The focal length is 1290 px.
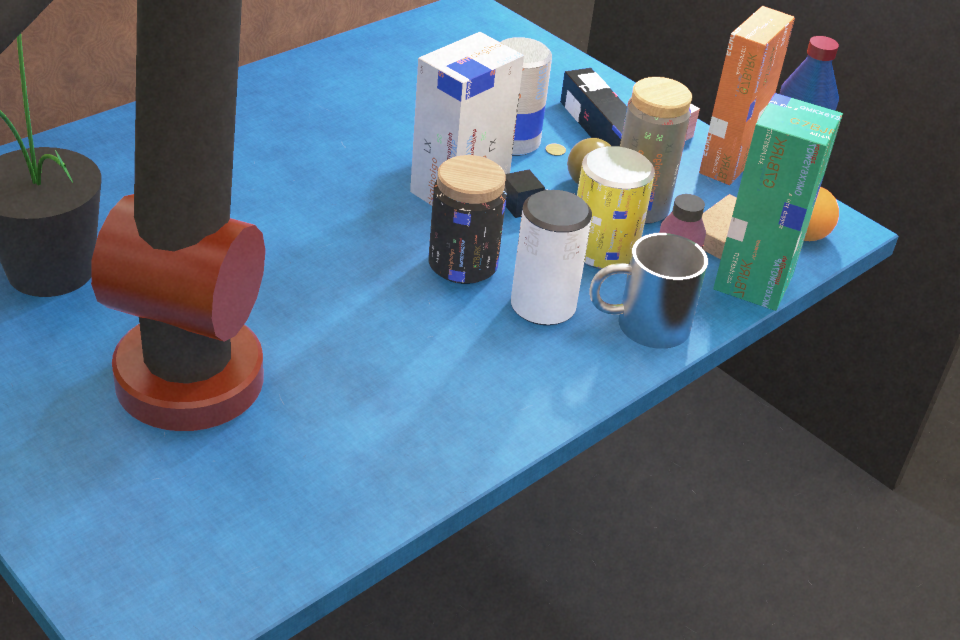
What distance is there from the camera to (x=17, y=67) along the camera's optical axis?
1394 millimetres

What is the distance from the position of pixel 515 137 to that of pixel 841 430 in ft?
2.78

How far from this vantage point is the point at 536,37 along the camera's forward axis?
1728 millimetres

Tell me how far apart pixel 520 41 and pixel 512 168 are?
5.63 inches

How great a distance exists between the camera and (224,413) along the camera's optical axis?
112.4 cm

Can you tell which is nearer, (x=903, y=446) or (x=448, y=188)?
(x=448, y=188)

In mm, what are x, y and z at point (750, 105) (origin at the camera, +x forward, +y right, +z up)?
(1426, 298, 237)

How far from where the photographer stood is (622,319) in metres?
1.27

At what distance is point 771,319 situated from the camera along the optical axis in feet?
4.35

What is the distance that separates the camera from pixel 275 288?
1.28m

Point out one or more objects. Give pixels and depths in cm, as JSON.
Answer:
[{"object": "mug", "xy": [655, 296], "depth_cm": 122.4}, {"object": "jar", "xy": [467, 219], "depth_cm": 125.5}]

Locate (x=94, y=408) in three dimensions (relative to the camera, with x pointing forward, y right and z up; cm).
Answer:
(113.7, -33.9, -7.8)

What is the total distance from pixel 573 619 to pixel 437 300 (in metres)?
0.66

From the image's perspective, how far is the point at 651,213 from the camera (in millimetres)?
1405

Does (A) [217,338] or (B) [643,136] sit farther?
(B) [643,136]

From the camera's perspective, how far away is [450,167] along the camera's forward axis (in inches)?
49.87

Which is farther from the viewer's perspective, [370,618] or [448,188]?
[370,618]

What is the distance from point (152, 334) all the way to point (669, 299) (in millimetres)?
475
